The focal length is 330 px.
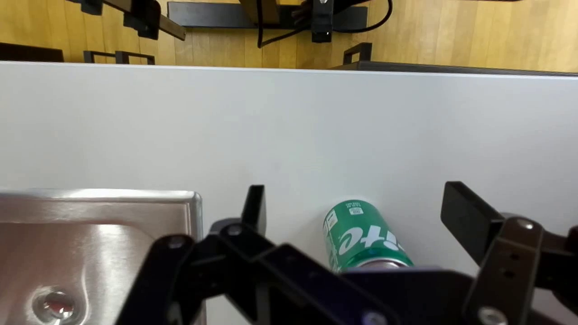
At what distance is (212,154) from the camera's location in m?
0.300

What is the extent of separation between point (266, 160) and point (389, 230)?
0.121m

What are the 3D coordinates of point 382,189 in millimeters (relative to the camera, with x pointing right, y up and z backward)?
(85, -24, -309)

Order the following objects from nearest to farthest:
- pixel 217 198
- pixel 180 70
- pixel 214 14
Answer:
pixel 180 70 → pixel 217 198 → pixel 214 14

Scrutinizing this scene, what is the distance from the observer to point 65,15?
3.556 feet

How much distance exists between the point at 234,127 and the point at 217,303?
181 millimetres

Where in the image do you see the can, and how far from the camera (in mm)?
(359,233), 240 mm

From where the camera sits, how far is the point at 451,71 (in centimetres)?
30.3

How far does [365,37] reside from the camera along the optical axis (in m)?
1.169

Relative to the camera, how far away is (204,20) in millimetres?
1056

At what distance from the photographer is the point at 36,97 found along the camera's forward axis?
28.8cm

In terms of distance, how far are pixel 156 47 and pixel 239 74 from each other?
990 millimetres

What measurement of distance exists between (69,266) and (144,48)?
3.216 feet

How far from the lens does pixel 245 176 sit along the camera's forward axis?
0.305 metres

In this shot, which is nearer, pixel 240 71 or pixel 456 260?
pixel 240 71

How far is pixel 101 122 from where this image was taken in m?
0.293

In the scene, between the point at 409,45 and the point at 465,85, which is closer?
the point at 465,85

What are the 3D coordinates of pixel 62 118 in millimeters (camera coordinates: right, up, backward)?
(-201, 40, -292)
